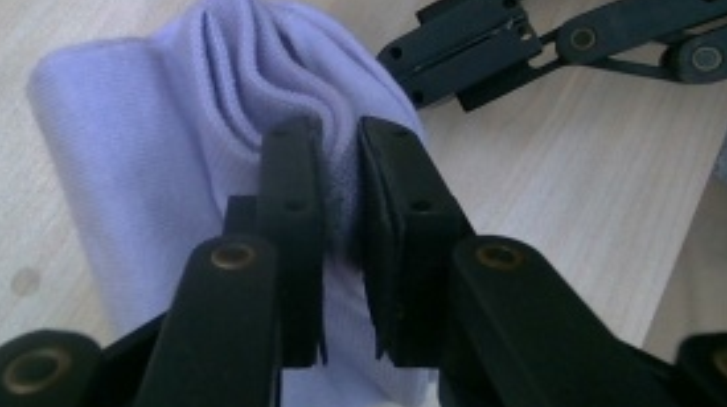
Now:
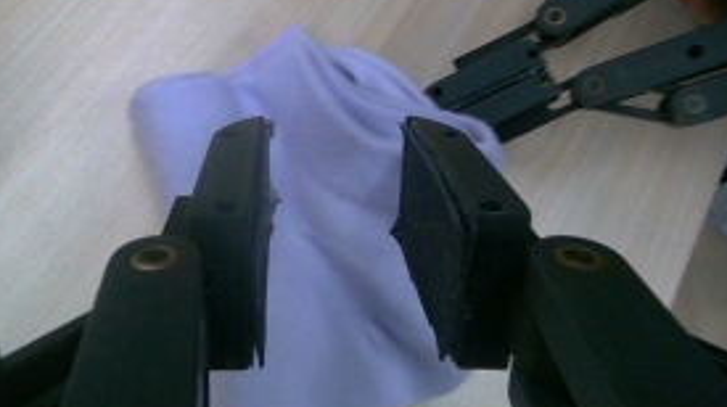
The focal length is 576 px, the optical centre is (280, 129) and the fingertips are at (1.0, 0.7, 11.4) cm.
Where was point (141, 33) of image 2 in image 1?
out of view
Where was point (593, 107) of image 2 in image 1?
[582, 64]
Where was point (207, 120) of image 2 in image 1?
[129, 95]
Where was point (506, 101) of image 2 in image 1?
[478, 61]
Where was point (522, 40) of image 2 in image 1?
out of view
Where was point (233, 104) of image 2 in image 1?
[161, 75]
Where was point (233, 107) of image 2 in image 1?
[162, 78]
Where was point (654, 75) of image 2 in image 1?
[657, 23]
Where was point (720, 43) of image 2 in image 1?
out of view
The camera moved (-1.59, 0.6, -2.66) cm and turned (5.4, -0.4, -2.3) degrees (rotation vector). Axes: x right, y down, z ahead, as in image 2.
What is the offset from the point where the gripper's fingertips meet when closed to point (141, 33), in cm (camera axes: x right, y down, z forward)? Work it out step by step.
Match in image 1: out of view, so can't triangulate
Estimated depth ≈ 17.1 cm
Right of the camera = (x − centre x) × depth ÷ focal length = (141 − 280) × 17.1 ÷ 576 = -4.1 cm
Down from the camera = (y − centre y) × depth ÷ focal length = (33 − 129) × 17.1 ÷ 576 = -2.9 cm
Offset = (right, down, depth) − fingertips = (-4.1, -2.9, 17.1) − (1.0, 0.7, 11.4) = (-5.1, -3.6, 5.7) cm
Between the fingers? no
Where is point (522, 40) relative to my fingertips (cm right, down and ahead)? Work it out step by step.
Match in image 1: out of view, so can't triangulate
Estimated depth ≈ 15.3 cm
Right of the camera = (x − centre x) × depth ÷ focal length = (522 − 280) × 15.3 ÷ 576 = 6.4 cm
Down from the camera = (y − centre y) × depth ÷ focal length = (40 − 129) × 15.3 ÷ 576 = -2.4 cm
Offset = (right, down, depth) − fingertips = (6.4, -2.4, 15.3) − (1.0, 0.7, 11.4) = (5.4, -3.1, 3.9) cm
Between the fingers? no
